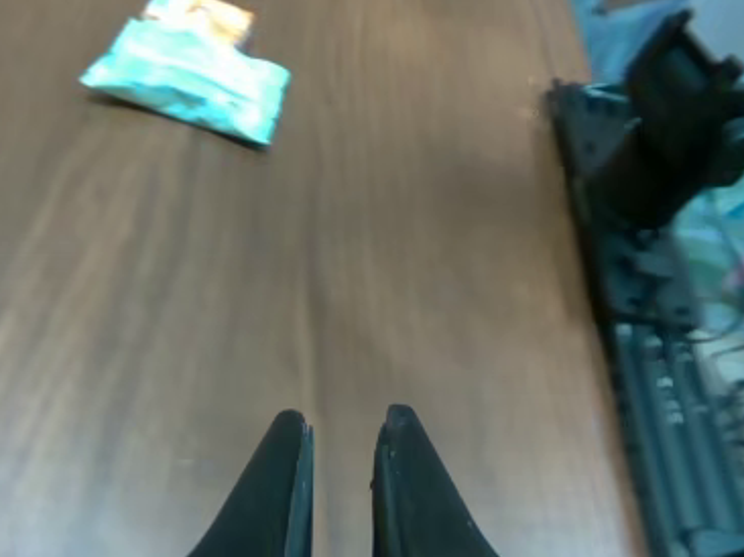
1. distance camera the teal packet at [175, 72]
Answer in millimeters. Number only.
466
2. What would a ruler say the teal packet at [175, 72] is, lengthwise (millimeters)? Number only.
126
